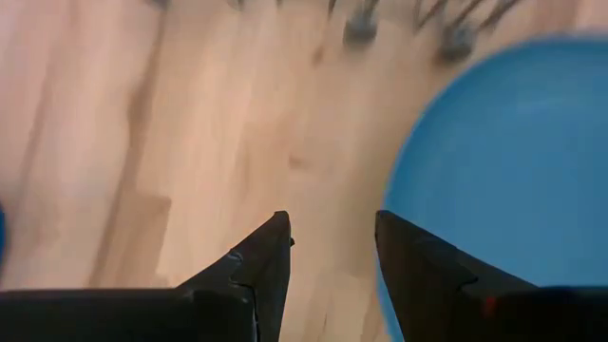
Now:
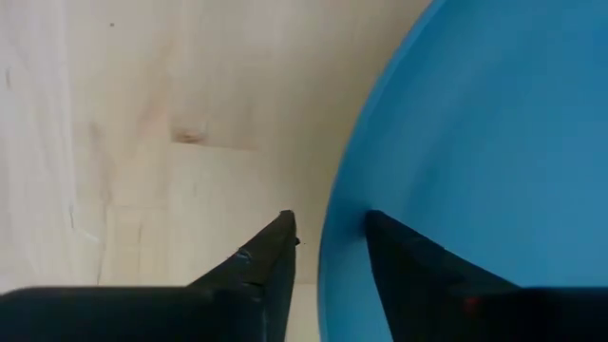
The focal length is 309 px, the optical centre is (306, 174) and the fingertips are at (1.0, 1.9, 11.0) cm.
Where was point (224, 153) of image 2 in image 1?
[316, 176]
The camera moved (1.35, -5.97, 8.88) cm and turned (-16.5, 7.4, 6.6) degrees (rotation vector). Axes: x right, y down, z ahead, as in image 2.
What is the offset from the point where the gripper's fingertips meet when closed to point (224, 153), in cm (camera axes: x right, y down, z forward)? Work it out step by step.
Match in image 1: (316, 176)
Lens distortion: small
With the camera's turn undone = (316, 176) rotated by (16.5, -7.4, -6.6) degrees = (270, 86)
Parallax in y = 86 − 153 = -67 px
Pixels from centre = 86 − 174 = -88 px
Depth = (focal length × move down − pixels from centre × move ahead) ÷ parallax = (309 × (-5.97) − (-88) × 8.88) ÷ (-67) = (-1844.73 − (-781.44)) ÷ (-67) = -1063.29 ÷ (-67) = 15.9 cm
Right of the camera = (x − centre x) × depth ÷ focal length = (224 − 306) × 15.9 ÷ 309 = -4.2 cm
Down from the camera = (y − centre y) × depth ÷ focal length = (153 − 174) × 15.9 ÷ 309 = -1.1 cm
From the fingertips = (right, down, depth) − fingertips = (-4.2, -1.1, 15.9) − (1.0, 1.9, 11.0) = (-5.2, -3.0, 4.9) cm
Is that point where the fingertips would close? no
